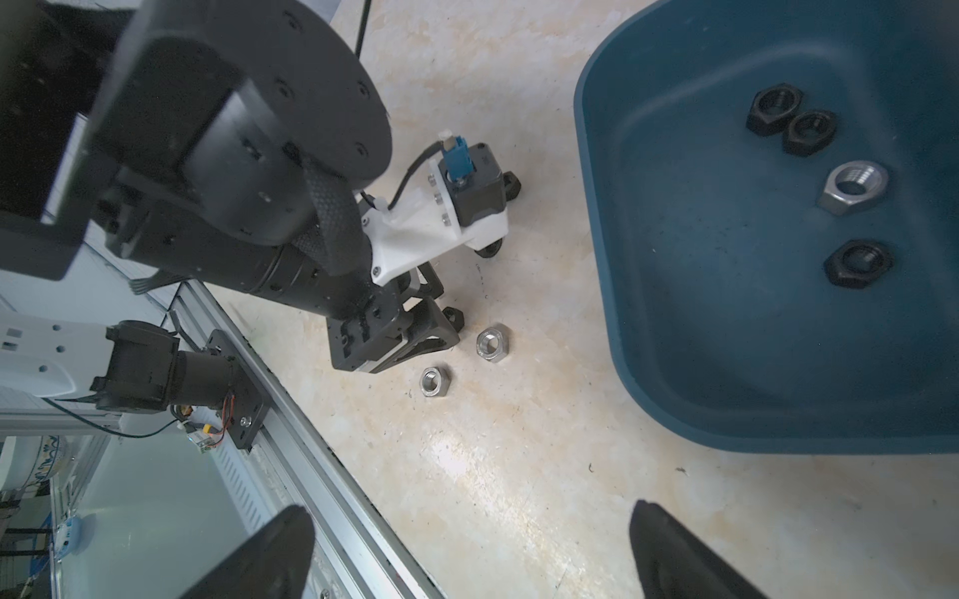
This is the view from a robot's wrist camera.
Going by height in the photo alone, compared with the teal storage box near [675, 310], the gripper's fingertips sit lower.
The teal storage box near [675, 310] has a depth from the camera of 8.5 inches.
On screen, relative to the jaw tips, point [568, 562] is lower.
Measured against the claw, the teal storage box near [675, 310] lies right.
